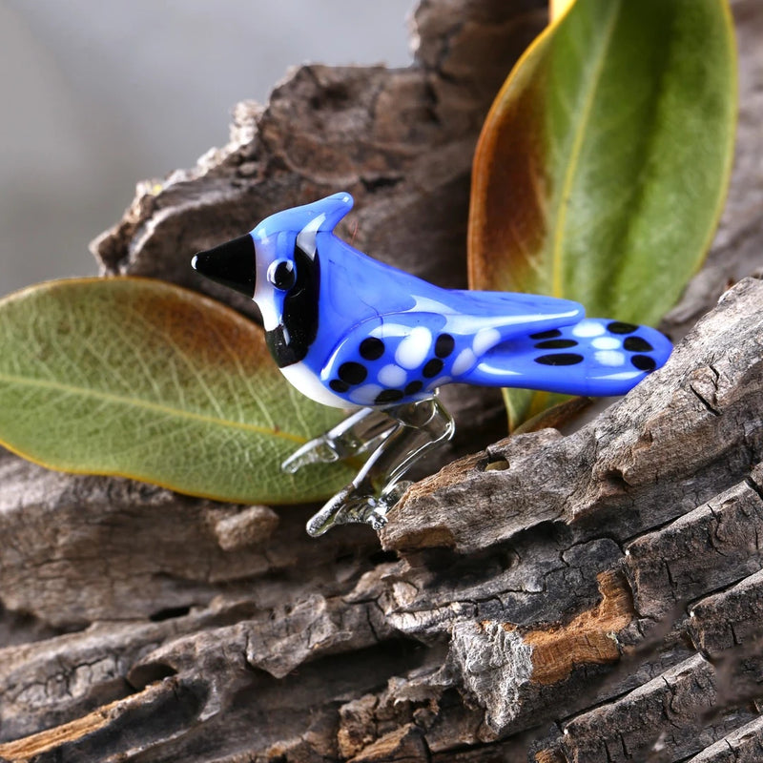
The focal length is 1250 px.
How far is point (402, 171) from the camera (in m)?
0.17
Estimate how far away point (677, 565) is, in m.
0.12
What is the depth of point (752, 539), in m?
0.12
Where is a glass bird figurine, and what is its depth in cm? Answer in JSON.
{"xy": [405, 345], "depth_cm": 13.0}
